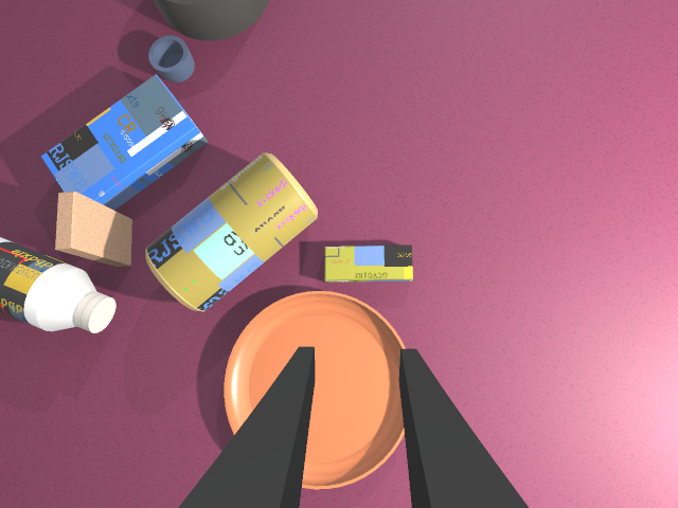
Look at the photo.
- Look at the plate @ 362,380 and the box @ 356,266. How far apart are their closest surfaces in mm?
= 9
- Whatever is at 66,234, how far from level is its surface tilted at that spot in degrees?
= 2
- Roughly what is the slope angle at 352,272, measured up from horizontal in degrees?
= 0
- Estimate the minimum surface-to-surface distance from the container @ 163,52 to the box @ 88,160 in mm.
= 8
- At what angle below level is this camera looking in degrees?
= 79
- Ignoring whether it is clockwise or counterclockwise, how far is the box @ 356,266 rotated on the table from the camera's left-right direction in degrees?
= 0
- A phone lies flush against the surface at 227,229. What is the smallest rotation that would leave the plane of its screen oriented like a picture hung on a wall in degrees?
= 78
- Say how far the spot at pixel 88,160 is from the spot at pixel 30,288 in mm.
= 114
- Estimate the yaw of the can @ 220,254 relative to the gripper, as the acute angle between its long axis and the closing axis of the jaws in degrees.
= 41
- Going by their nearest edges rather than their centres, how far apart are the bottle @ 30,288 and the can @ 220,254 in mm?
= 48
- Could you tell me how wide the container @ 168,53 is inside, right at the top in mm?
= 28
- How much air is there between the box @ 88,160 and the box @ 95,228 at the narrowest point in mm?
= 10
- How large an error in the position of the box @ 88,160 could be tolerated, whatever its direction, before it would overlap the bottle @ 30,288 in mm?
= 41
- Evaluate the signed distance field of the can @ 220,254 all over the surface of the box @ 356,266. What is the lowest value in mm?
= 22
